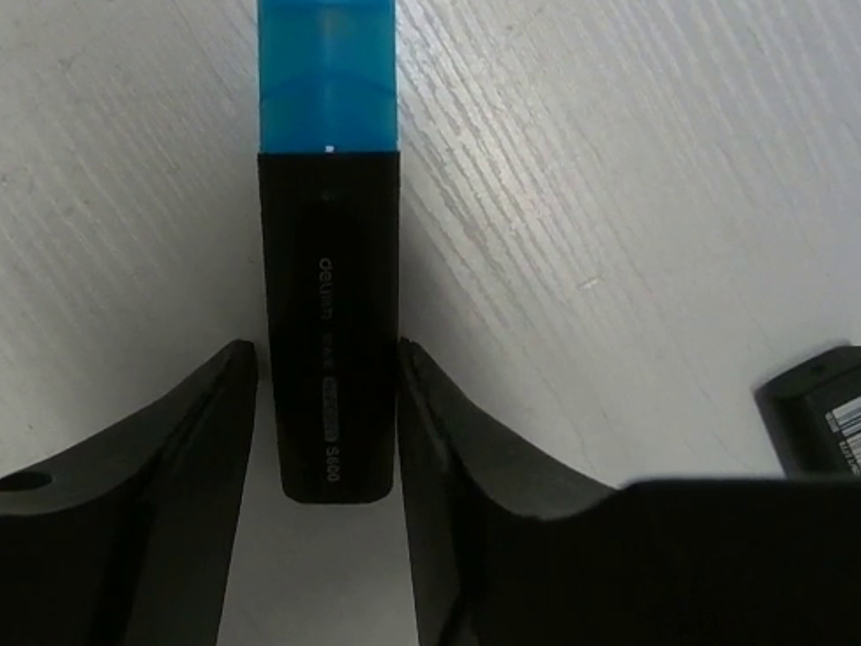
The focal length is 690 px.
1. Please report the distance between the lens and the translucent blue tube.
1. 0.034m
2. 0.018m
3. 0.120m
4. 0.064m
3. 0.120m
